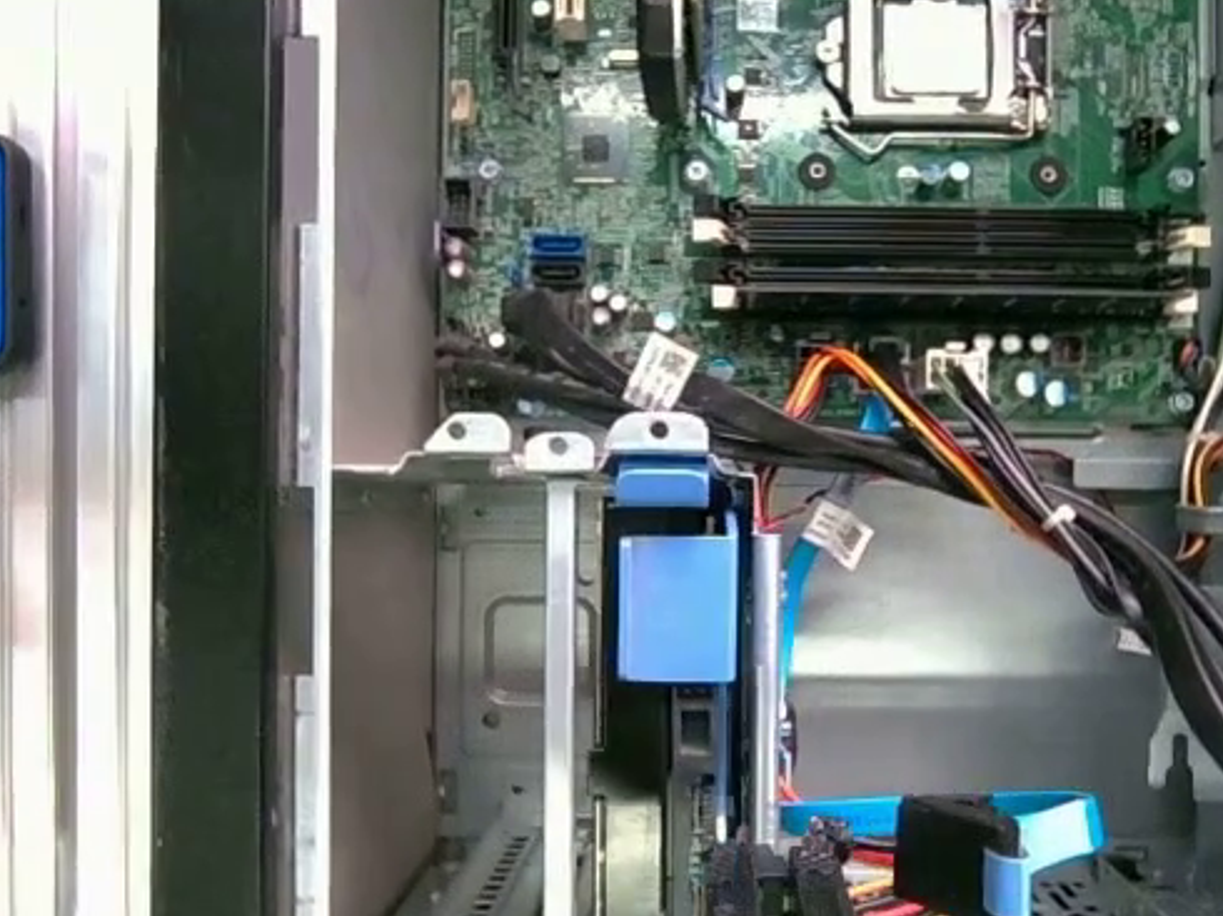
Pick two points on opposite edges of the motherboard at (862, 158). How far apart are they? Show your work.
True size ~ 24.5 cm
Edge pixels: (445, 158), (1201, 158)
Apparent size = 1201 - 445 = 756 px
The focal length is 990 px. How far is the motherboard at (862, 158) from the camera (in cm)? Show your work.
Distance from the camera = focal length * true size / apparent size = 990 * 24.5 / 756 = 32.1 cm
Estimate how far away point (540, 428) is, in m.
0.325
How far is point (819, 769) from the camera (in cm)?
33.4
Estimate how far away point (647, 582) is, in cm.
17.7
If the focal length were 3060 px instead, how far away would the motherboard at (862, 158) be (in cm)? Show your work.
Distance from the camera = focal length * true size / apparent size = 3060 * 24.5 / 756 = 99.2 cm
